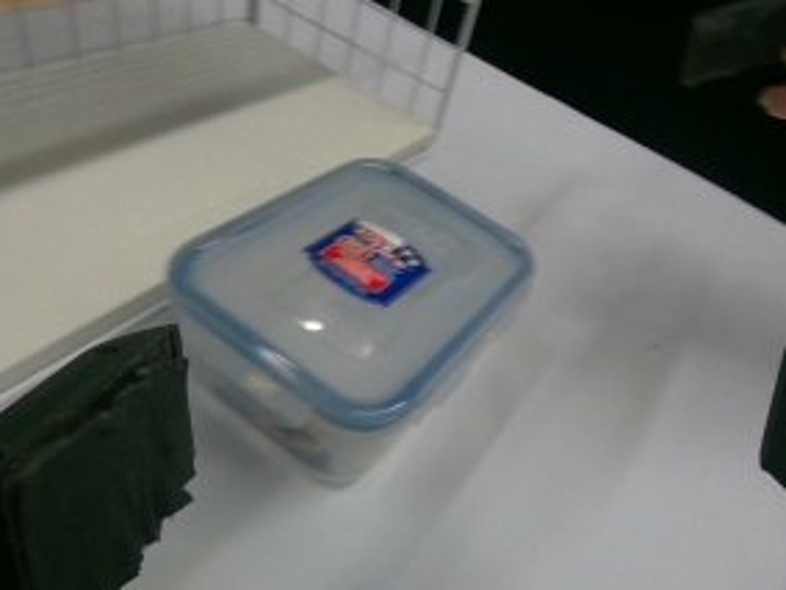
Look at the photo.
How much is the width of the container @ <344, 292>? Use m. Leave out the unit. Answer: 0.093
